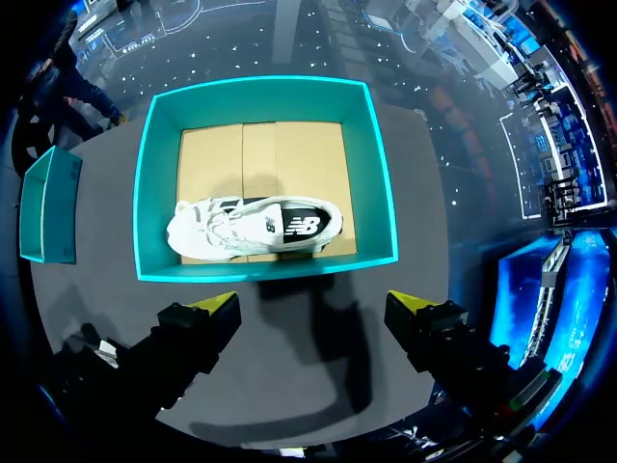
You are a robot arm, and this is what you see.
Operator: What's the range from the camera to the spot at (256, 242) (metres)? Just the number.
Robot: 0.270
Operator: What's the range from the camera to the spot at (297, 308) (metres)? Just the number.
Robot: 0.372
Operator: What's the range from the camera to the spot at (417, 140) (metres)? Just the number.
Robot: 0.468
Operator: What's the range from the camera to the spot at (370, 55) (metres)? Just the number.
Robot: 0.535
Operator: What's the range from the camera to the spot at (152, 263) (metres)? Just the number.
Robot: 0.238
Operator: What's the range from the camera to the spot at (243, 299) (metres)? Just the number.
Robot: 0.355
